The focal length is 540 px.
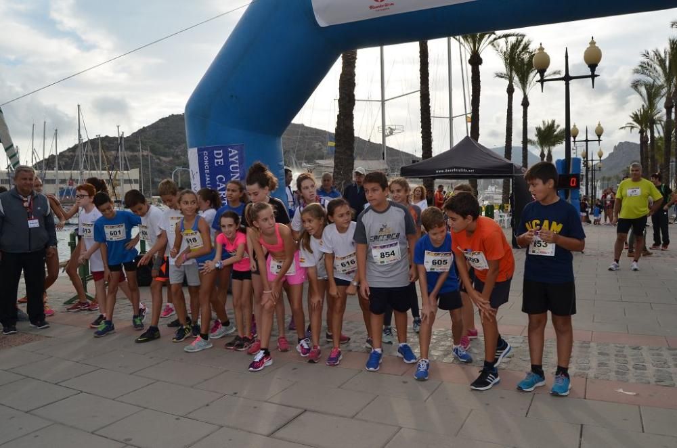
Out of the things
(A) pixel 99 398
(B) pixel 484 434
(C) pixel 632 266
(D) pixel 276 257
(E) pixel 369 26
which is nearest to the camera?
(B) pixel 484 434

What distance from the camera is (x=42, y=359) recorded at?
17.4 feet

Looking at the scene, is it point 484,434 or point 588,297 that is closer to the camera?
point 484,434

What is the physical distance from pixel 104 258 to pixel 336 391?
11.7 feet

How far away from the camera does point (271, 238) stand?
16.2ft

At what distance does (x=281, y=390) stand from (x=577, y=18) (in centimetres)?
550

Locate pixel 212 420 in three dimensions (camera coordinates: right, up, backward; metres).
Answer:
(-0.85, -1.34, -3.64)

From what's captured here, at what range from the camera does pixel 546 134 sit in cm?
5178

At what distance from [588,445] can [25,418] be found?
375 cm

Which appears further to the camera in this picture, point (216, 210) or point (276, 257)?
point (216, 210)

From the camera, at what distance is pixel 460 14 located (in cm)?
662

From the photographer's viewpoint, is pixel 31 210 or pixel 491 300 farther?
pixel 31 210

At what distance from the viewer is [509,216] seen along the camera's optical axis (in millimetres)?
24266

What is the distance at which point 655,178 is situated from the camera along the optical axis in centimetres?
1289

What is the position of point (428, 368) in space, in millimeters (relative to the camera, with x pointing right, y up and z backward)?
(723, -1165, -4320)

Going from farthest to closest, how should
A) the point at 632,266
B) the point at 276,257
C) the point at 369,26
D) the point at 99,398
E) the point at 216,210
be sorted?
the point at 632,266 > the point at 369,26 > the point at 216,210 > the point at 276,257 > the point at 99,398

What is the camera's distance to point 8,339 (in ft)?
20.1

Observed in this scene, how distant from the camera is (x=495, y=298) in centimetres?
430

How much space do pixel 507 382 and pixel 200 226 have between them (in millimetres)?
3252

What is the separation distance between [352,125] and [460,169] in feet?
9.33

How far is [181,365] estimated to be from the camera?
16.2 ft

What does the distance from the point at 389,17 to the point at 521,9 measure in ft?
5.29

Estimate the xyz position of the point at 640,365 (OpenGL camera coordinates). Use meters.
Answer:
(2.47, -1.16, -4.39)
